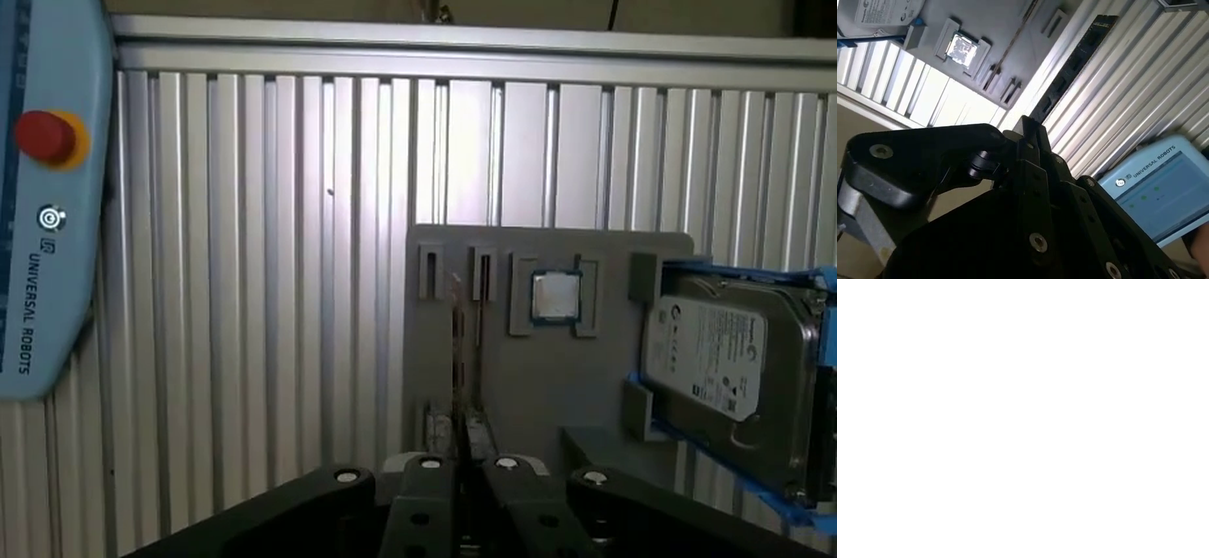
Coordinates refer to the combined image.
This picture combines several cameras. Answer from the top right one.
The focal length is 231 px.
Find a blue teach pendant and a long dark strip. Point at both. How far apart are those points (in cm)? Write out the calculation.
Blue teach pendant: at (1157, 186), depth ≈ 40.4 cm
Long dark strip: at (1069, 72), depth ≈ 14.0 cm
Offset in the image plane ≈ 24.3 cm
Depth offset = 40.4 − 14.0 = 26.4 cm
Total distance = √(offset in the image plane² + depth offset²) = √(24.3² + 26.4²) = 35.9 cm
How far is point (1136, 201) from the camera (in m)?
0.423
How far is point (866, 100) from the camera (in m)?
0.365
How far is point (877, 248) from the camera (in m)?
0.063
